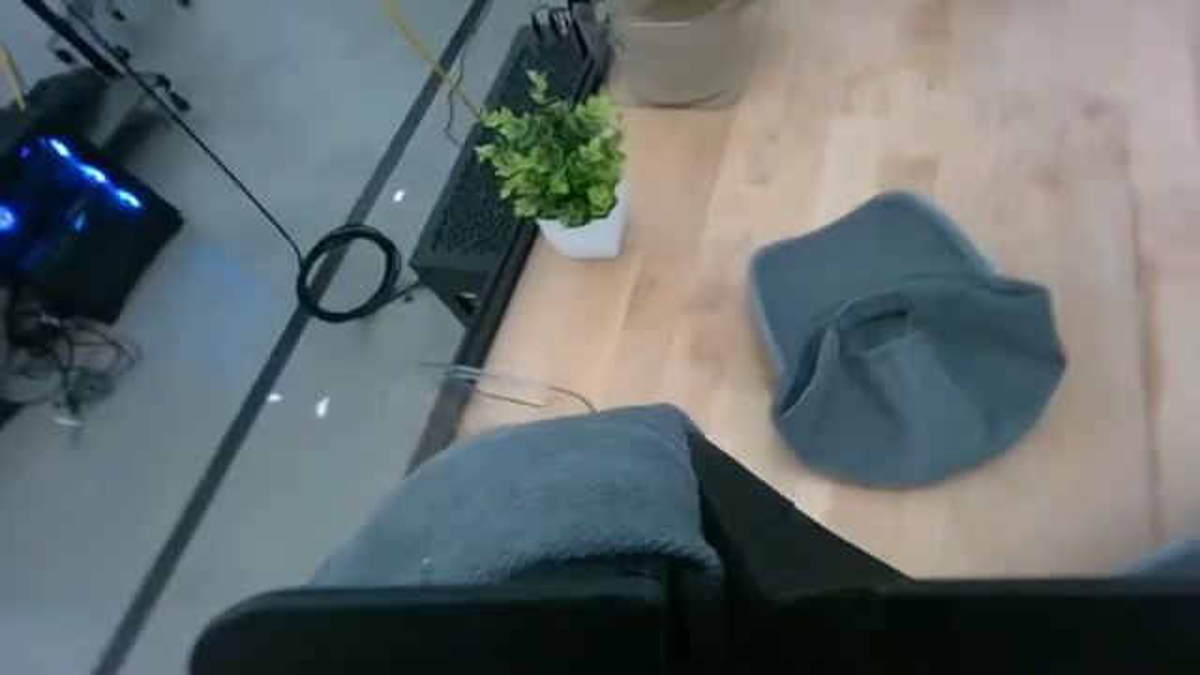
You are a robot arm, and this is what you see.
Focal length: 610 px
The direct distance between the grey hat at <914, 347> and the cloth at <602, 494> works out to 0.41 metres.
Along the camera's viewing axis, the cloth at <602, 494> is 0.08 metres out.
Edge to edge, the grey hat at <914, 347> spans 0.18 metres.
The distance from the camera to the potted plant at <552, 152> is 0.45 metres.
